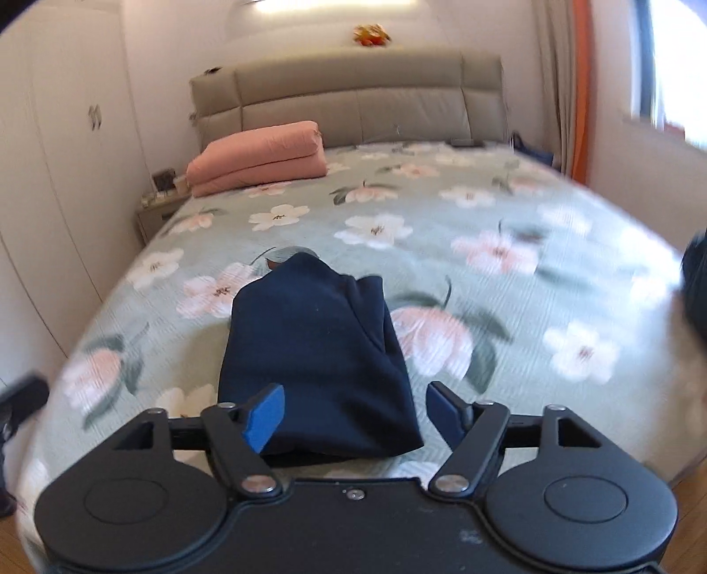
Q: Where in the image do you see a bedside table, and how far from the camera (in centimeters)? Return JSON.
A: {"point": [159, 212], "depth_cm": 172}
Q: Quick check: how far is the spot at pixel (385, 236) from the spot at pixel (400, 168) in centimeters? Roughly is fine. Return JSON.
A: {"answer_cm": 70}
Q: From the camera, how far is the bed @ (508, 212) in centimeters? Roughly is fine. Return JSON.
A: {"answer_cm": 89}
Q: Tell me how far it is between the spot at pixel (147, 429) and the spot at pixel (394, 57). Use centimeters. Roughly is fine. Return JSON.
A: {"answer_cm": 206}
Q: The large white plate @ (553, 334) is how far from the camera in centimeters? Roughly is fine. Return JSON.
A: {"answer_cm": null}
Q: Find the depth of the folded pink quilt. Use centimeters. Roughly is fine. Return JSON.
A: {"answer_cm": 124}
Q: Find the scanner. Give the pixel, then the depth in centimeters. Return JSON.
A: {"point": null, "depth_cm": null}
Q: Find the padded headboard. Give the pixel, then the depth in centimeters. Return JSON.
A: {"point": [354, 97], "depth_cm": 160}
